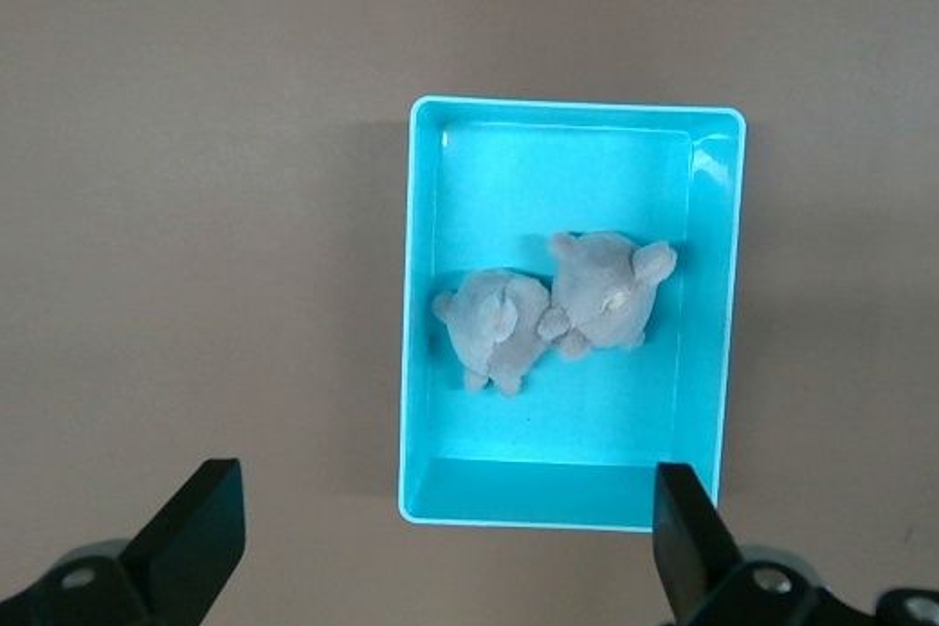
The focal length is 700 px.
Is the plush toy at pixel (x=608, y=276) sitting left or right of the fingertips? right
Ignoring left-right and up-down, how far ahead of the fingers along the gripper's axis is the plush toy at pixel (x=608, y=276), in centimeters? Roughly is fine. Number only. 38
